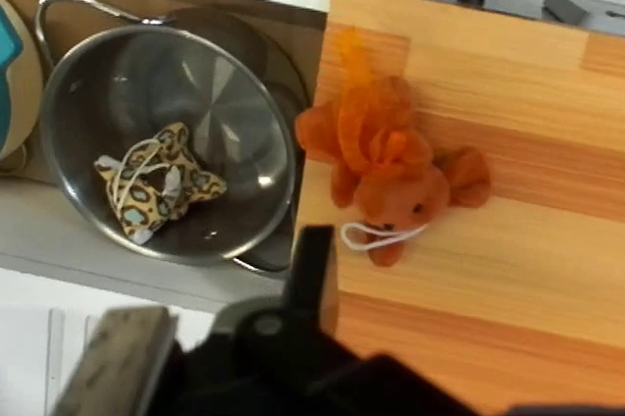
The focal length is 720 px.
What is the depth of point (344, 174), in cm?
30.9
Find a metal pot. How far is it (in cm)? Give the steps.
Location: (186, 67)
Opposite edges: (149, 255), (177, 11)
Size in pixels = √((177 - 149)² + (255 - 11)²) = 246 px
Real size ≈ 13.1 cm
Depth = focal length · real size / size in pixels = 720 · 13.1 / 246 = 38.3 cm
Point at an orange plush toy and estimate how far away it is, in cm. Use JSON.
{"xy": [357, 132], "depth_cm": 30.1}
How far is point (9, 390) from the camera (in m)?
0.372
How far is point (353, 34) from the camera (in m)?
0.302
